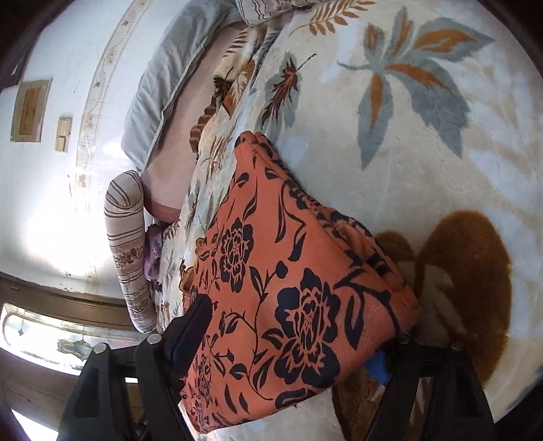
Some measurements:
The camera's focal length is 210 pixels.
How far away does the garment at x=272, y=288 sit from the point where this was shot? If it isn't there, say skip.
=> 14.6 cm
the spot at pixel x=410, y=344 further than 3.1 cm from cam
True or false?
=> True
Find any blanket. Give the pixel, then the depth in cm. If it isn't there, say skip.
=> x=424, y=136, 8.4 cm
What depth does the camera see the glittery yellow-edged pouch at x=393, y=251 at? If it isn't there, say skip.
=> skip
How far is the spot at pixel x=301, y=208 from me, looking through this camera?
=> 13.2 cm
